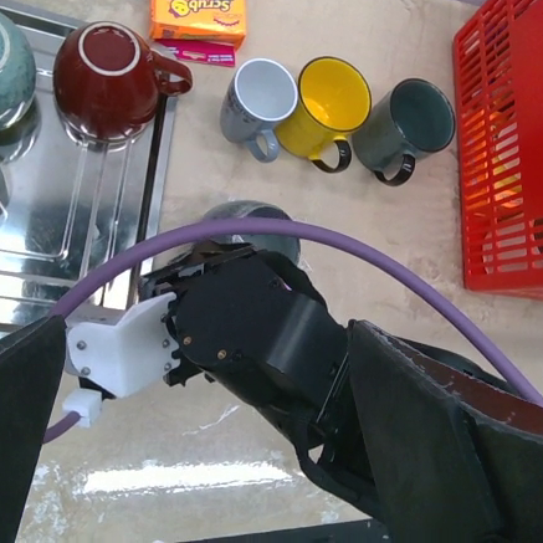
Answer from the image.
### Seen from the camera, does reaching the dark mug at [418, 102] from its right put the hand between the red mug at [112, 77] and the dark mug at [418, 102]?
no

### If the red mug at [112, 77] were pushed straight away from the dark mug at [418, 102], which way would it move from the camera's view, right or left?
left

